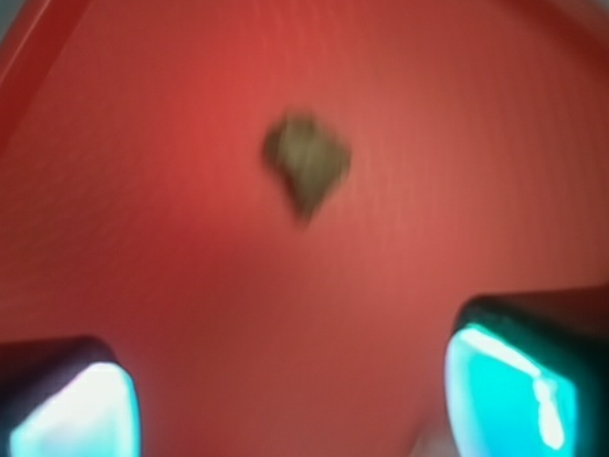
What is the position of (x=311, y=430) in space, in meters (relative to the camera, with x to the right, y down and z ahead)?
(0.003, 0.085, 0.183)

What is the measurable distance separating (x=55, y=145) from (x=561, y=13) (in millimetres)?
223

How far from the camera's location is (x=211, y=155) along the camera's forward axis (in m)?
0.18

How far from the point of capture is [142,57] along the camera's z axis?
174 millimetres

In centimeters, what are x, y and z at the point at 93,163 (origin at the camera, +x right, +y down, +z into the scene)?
(-8.8, -2.7, 17.6)

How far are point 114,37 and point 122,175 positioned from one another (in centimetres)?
5.8

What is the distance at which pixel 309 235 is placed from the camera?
0.589 ft

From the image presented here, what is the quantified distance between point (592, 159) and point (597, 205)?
0.02 metres

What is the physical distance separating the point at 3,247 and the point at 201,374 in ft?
0.33

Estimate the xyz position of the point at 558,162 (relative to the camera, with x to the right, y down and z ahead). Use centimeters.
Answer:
(10.8, -2.8, 18.1)

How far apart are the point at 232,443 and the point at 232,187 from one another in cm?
10.7

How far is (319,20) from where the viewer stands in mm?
175

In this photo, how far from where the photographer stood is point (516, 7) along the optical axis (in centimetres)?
17.7

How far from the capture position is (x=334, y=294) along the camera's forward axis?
18.1 centimetres

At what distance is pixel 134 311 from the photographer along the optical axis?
17.9 cm

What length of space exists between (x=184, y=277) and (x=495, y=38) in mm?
165

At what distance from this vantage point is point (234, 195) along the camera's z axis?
17.8 centimetres

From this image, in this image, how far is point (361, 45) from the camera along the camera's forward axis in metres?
0.18
